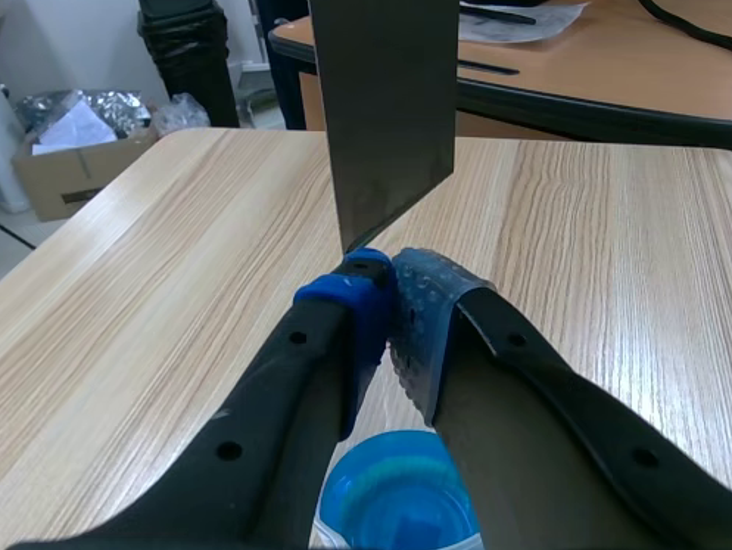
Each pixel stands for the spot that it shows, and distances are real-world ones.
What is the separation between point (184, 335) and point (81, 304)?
0.103m

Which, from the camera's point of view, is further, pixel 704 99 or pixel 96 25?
pixel 96 25

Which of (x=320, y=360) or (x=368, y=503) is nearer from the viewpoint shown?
(x=320, y=360)

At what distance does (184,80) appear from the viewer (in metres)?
2.144

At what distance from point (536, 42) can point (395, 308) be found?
72.0cm

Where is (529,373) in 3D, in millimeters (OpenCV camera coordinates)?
(23, 14, 83)

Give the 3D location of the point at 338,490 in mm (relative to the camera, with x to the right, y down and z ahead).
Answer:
(-13, 98, 260)

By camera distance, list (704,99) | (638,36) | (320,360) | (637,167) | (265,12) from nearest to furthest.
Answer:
1. (320,360)
2. (637,167)
3. (704,99)
4. (638,36)
5. (265,12)

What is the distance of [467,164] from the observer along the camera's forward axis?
0.553m

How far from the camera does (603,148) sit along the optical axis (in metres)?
0.553

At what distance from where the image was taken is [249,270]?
0.456m

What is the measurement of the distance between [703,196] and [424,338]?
456 mm

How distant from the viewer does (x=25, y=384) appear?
379 millimetres

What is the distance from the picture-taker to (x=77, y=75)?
2191 mm

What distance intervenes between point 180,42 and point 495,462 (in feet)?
7.418

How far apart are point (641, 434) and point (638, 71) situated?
0.665 metres

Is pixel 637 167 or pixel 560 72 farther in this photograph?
pixel 560 72

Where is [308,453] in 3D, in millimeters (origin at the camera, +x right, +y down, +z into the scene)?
(-8, 26, 82)

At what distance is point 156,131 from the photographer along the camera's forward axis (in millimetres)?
1981

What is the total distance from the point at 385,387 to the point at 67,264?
31.0 cm

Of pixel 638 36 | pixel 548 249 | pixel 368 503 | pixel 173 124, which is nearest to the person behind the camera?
pixel 368 503

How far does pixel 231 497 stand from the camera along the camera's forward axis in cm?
6.0

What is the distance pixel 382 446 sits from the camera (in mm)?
272
